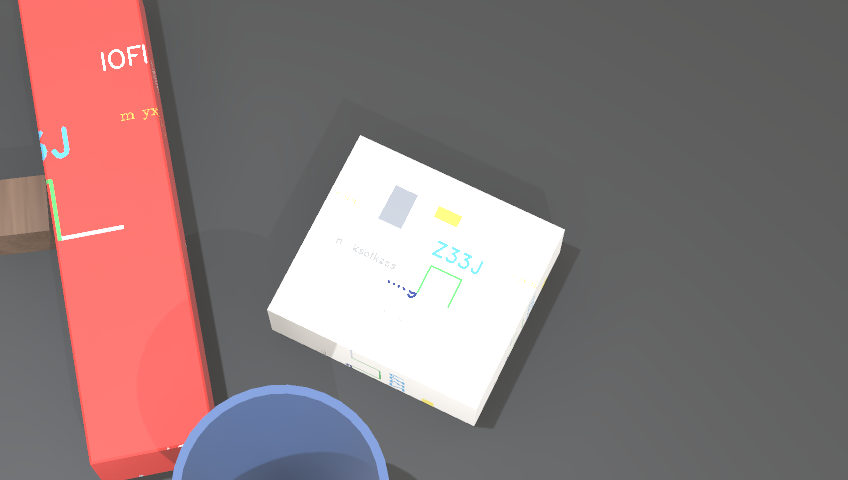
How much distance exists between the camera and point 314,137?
2.613 ft

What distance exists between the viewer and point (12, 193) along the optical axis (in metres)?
0.77

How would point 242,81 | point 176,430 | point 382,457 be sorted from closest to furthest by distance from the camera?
1. point 382,457
2. point 176,430
3. point 242,81

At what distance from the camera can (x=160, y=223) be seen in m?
0.75

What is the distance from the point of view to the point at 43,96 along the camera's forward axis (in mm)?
762

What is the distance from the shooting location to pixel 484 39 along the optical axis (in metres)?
0.81

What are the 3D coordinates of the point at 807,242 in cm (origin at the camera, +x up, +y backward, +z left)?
(-0.1, -78.4, -14.7)

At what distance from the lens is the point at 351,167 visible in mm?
762

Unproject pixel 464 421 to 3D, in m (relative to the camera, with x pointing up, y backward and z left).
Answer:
(-0.068, -0.761, -0.015)

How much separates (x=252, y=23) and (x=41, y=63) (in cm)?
9.0

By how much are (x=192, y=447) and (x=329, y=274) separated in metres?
0.11

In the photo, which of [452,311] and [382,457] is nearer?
[382,457]

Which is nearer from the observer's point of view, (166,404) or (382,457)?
(382,457)

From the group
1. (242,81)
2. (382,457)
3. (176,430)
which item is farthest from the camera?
(242,81)

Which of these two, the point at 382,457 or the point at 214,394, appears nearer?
the point at 382,457

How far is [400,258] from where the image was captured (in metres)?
0.75

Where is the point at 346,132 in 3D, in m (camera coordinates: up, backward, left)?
(0.042, -0.797, 0.030)

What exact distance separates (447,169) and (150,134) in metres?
0.12

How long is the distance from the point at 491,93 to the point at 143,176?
143 millimetres

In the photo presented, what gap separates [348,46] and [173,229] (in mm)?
114

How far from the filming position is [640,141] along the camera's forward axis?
79.6 cm

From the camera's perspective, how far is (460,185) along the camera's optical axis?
0.76 metres

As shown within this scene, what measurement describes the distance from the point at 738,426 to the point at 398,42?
201mm
